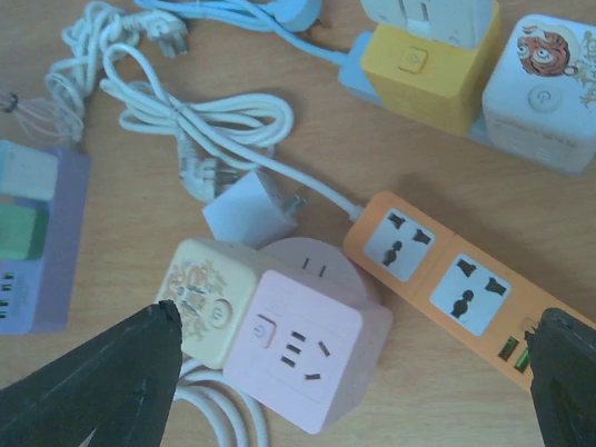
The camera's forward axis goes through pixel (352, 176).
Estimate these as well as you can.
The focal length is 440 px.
[request] Determine where the purple power strip lies with respect to the gripper's fingertips, reporting x, y, z in inches with camera axes x right, y down, z forward.
[reply] [-10.0, 2.3, 9.9]
[request] Where does the plug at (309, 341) lie, in inches, relative to the point between the gripper's closed fingertips? Use camera axes x right, y down, z forward.
[reply] [-0.8, 1.8, 4.4]
